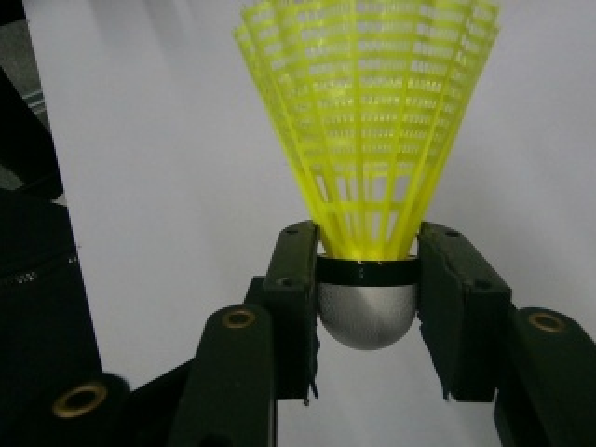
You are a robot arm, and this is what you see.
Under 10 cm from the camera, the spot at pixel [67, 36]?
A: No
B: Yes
A: No
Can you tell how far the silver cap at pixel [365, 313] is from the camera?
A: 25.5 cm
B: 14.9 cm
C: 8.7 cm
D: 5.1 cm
C: 8.7 cm
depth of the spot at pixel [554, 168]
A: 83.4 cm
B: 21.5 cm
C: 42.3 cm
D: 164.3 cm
B: 21.5 cm
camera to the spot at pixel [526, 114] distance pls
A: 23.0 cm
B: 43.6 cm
A: 23.0 cm
